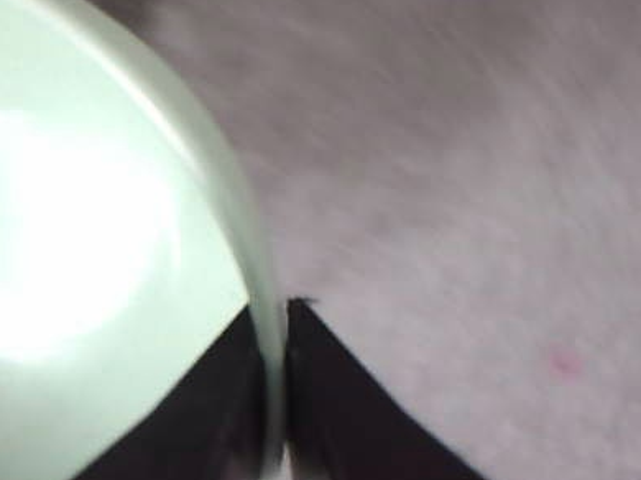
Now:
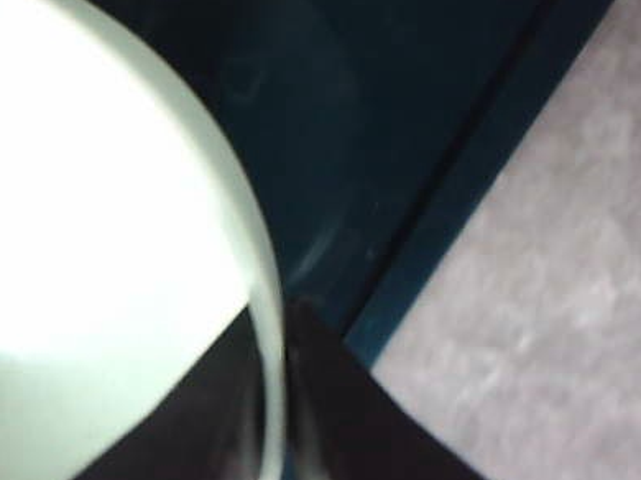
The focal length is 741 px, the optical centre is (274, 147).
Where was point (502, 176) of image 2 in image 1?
out of view
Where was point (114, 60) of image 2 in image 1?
moved
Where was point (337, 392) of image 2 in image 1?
on the gripper
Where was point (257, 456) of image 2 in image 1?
on the gripper
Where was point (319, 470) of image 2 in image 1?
on the gripper
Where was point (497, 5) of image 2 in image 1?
out of view
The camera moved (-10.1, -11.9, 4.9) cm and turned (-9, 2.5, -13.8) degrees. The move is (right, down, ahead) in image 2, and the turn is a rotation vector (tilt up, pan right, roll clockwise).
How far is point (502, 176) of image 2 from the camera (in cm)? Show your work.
In image 1: out of view, so can't triangulate
Depth by eye ≈ 17.5 cm
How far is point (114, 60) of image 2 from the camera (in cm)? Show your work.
In image 1: it moved, so can't triangulate
Depth by eye ≈ 9.7 cm
